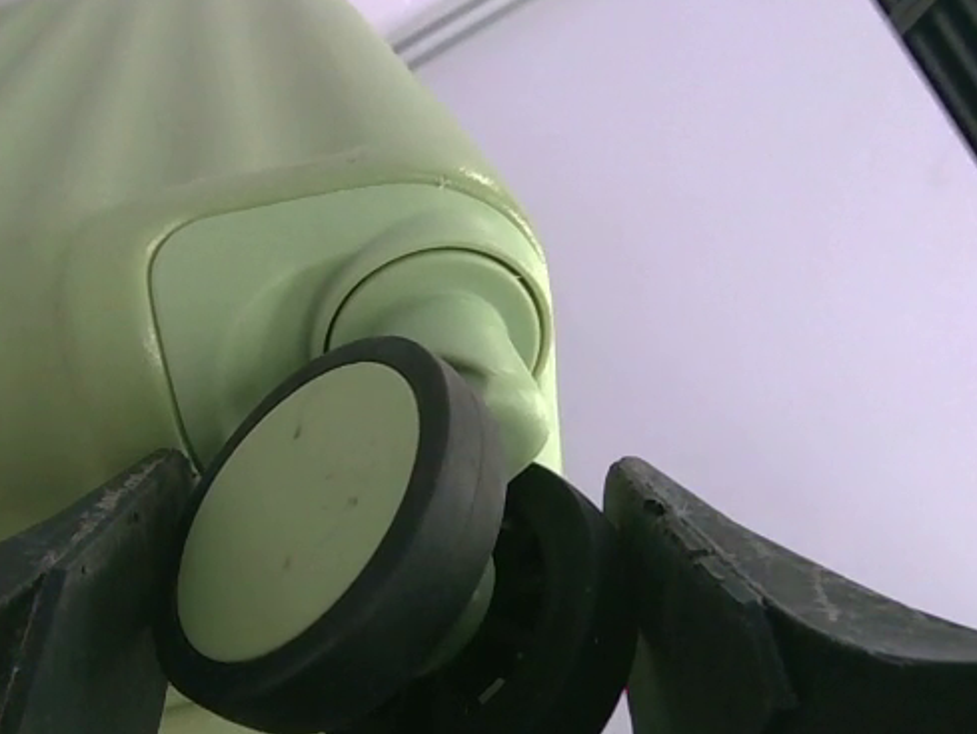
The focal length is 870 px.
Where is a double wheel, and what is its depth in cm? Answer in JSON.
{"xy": [396, 617], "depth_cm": 10.0}
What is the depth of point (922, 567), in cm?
70.0
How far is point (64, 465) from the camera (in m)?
0.166
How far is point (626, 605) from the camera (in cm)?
11.6
